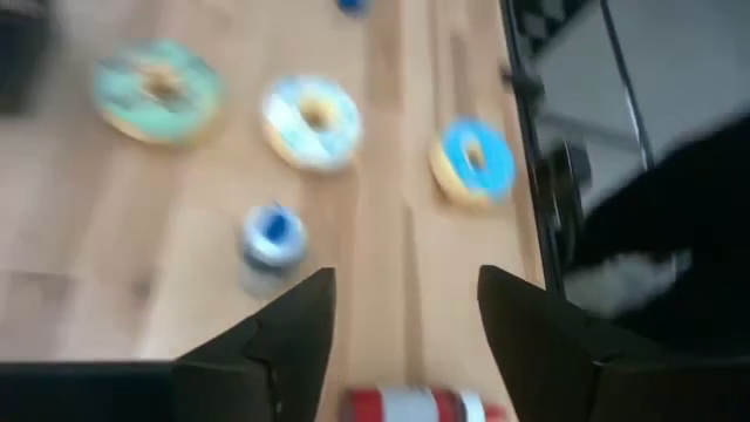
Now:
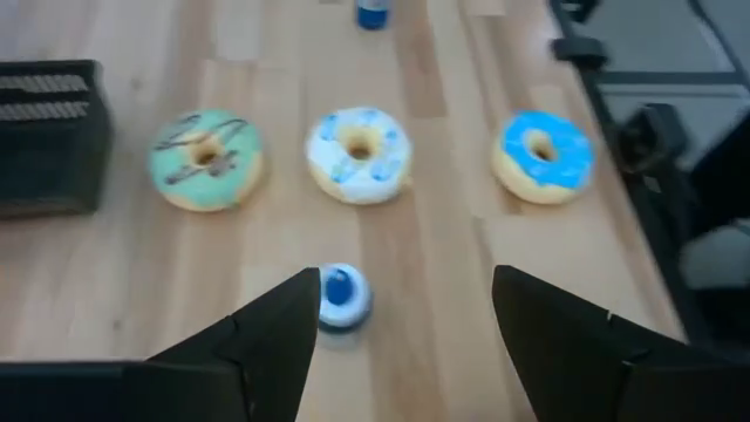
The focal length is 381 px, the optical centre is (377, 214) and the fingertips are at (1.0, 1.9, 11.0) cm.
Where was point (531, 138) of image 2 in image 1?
[469, 148]
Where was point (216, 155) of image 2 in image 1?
[172, 91]
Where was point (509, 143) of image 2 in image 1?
[449, 147]
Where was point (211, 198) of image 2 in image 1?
[159, 132]
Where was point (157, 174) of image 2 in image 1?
[103, 93]
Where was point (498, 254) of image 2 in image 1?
[420, 244]
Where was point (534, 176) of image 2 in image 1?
[465, 181]
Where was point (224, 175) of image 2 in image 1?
[178, 113]
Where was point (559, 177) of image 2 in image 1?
[485, 187]
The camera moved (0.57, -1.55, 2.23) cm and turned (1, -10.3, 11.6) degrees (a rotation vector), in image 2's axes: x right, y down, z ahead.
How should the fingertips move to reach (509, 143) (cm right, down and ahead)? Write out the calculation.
Same point in image 1: (449, 147)
Lens distortion: small
Corrected for the turn = (449, 147) rotated by (-1, 10.3, -11.6) degrees = (507, 130)
Parallax in y = 130 - 143 = -13 px
Pixels from centre = 130 - 214 = -84 px
Depth = (focal length * move down - pixels from centre * move ahead) / parallax = (381 * (-1.55) - (-84) * 2.23) / (-13) = (-590.55 - (-187.32)) / (-13) = -403.23 / (-13) = 31.0 cm
Right of the camera = (x - centre x) * depth / focal length = (509 - 377) * 31.0 / 381 = 10.7 cm
Down from the camera = (y - centre y) * depth / focal length = (143 - 214) * 31.0 / 381 = -5.8 cm
Offset = (right, down, depth) - fingertips = (10.7, -5.8, 31.0) - (1.0, 1.9, 11.0) = (9.7, -7.7, 20.0) cm
Would the fingertips close on that exact spot? no
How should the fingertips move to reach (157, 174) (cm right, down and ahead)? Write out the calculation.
Same point in image 1: (103, 93)
Lens distortion: small
Corrected for the turn = (103, 93) rotated by (-1, 10.3, -11.6) degrees = (181, 157)
Parallax in x = 181 - 157 = 24 px
Pixels from centre = 181 - 377 = -196 px
Depth = (focal length * move right - pixels from centre * move ahead) / parallax = (381 * 0.57 - (-196) * 2.23) / 24 = (217.17 - (-437.08)) / 24 = 654.25 / 24 = 27.3 cm
Right of the camera: about -16.0 cm
Down from the camera: about -2.9 cm
Offset = (right, down, depth) - fingertips = (-16.0, -2.9, 27.3) - (1.0, 1.9, 11.0) = (-17.0, -4.8, 16.3) cm
Would the fingertips close on that exact spot? no
